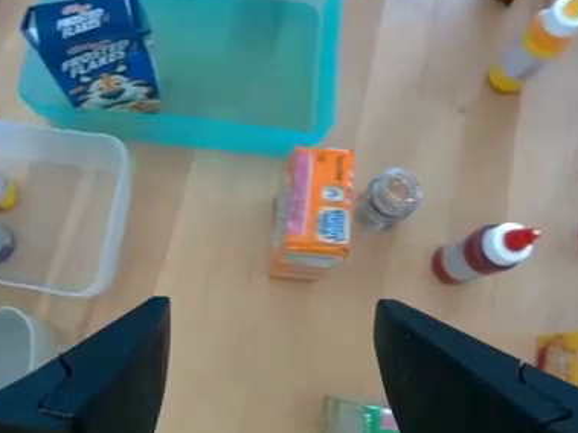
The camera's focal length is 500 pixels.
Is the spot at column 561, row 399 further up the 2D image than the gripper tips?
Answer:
No.
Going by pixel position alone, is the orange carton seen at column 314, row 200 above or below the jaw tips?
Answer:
The orange carton seen at column 314, row 200 appears above the jaw tips in the photo.
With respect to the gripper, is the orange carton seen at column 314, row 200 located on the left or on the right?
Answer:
Relative to my fingers, the orange carton seen at column 314, row 200 is on my right.
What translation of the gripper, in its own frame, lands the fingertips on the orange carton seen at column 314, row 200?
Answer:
In the tool frame, the offset from the fingertips to the orange carton seen at column 314, row 200 is 4.5 cm right, 3.0 cm down and 20.0 cm forward.
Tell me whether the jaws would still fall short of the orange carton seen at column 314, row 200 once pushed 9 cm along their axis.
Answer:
Yes.
